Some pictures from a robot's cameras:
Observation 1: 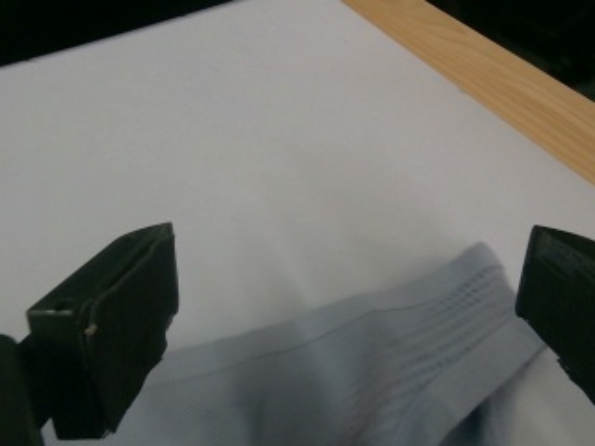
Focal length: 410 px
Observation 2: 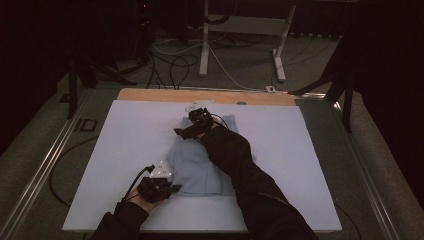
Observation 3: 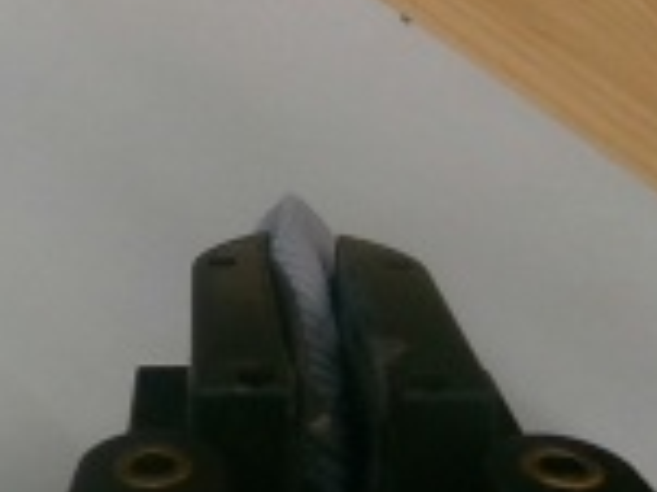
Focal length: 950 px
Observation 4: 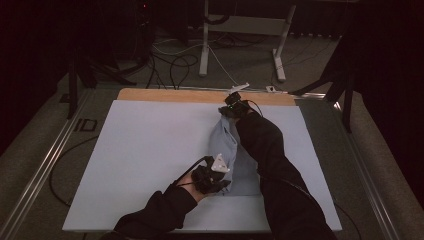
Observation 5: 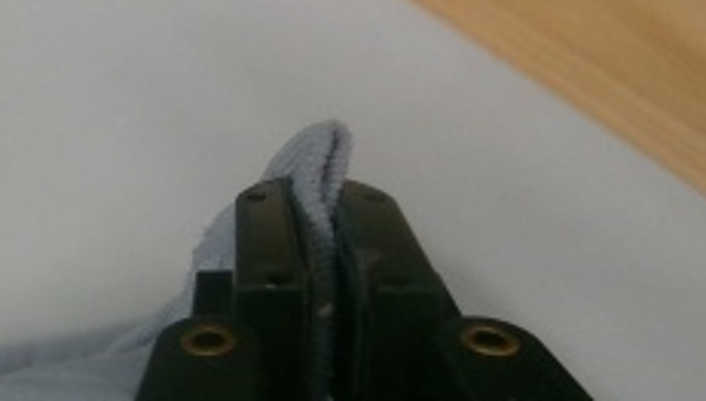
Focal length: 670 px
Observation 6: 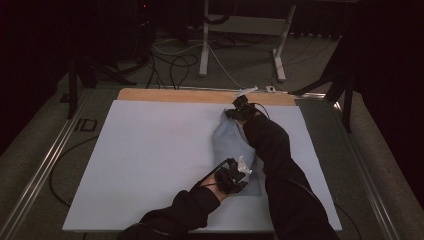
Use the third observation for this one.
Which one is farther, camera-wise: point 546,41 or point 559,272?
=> point 546,41
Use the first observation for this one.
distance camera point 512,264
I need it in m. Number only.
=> 0.19
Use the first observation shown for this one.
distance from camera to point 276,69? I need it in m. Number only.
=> 0.30
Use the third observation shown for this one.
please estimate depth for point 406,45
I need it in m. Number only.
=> 0.23
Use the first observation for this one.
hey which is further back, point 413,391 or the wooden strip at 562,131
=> wooden strip at 562,131
